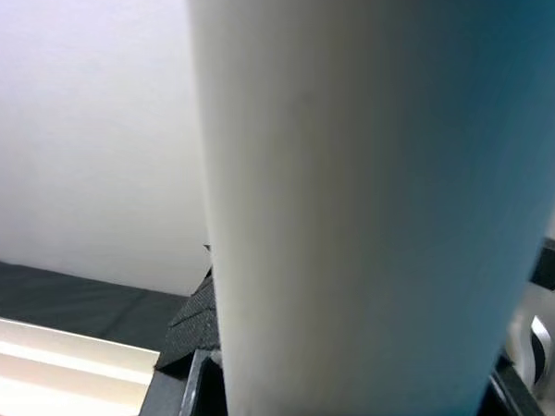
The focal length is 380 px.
Is the spot at <265, 91> nearer to the camera than the spot at <215, 336>, or the other way round?
A) the spot at <215, 336> B) the spot at <265, 91>
B) the spot at <265, 91>
Estimate, in the real 3D scene, the distance from the leg near <358, 213> to the spot at <205, 100>.
A) 0.025 m B) 0.013 m C) 0.049 m D) 0.007 m
A) 0.025 m
what is distance of the leg near <358, 213> to the camera
A) 0.116 m B) 0.073 m C) 0.184 m D) 0.046 m
D) 0.046 m
Can you tell how far the spot at <279, 253> is from the camera?
A) 0.051 m B) 0.011 m C) 0.005 m D) 0.023 m
A) 0.051 m
Camera distance of the spot at <384, 392>?
A) 0.056 m B) 0.103 m
A) 0.056 m
More than 0.073 m between the camera and the spot at <390, 156>?
A) Yes B) No
B) No
